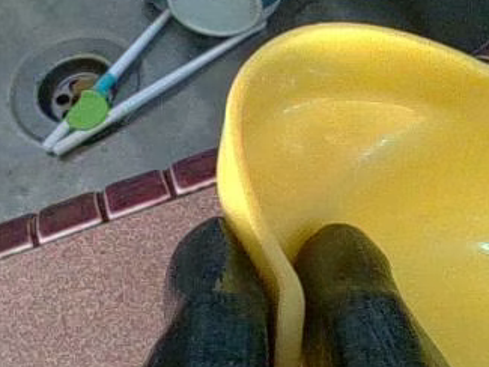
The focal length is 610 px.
Question: Suppose the arm on whichever side of the frame is closer handles the drain. Is that the right-side arm?
Answer: no

Question: Compared with the spot now at the image centre, does the drain slip out of the picture earlier or later when the camera turns right?
Answer: earlier

